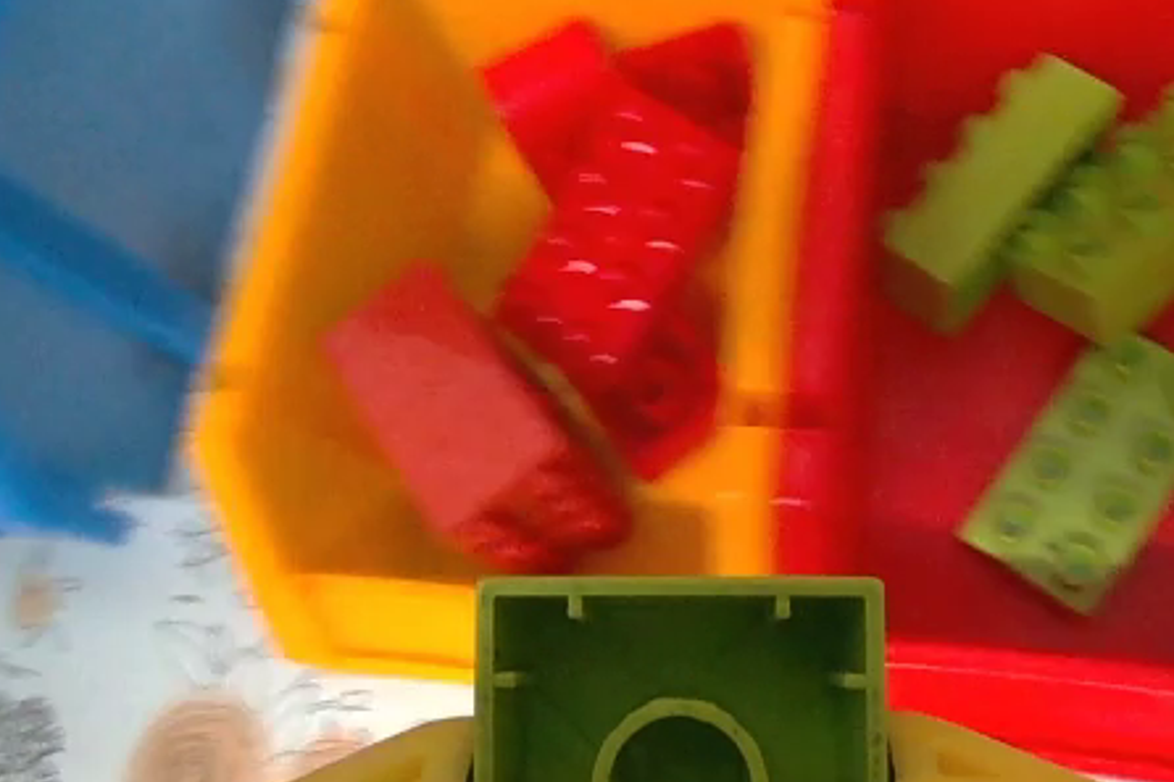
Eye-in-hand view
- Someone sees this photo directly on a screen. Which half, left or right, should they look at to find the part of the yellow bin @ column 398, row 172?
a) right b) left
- b
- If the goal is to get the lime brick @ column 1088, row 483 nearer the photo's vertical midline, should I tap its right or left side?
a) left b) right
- b
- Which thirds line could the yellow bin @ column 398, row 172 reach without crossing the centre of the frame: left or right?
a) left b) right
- a
